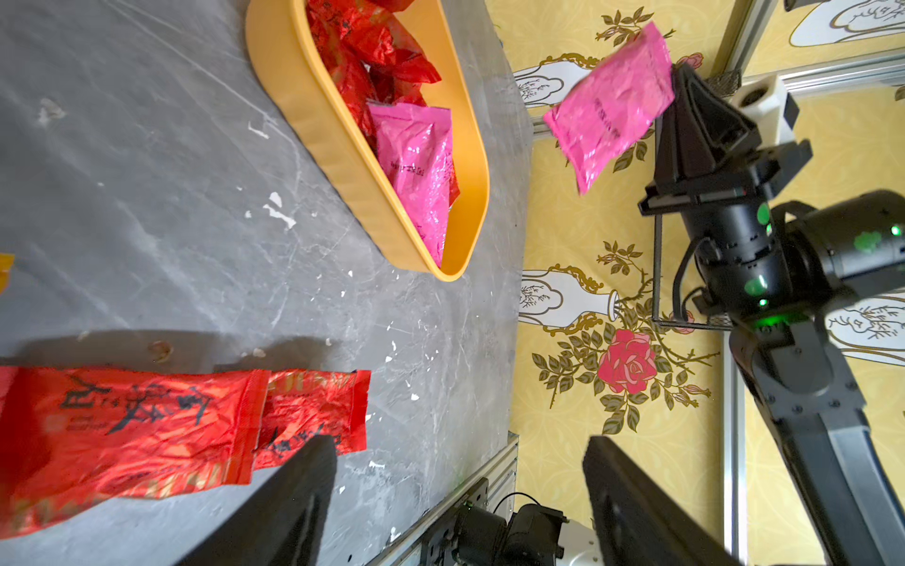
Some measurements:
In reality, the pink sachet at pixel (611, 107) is 5.2cm wide.
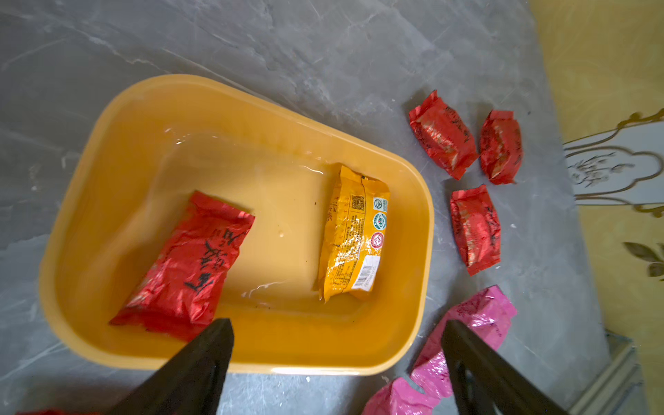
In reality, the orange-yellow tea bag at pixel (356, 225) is 5.5cm wide.
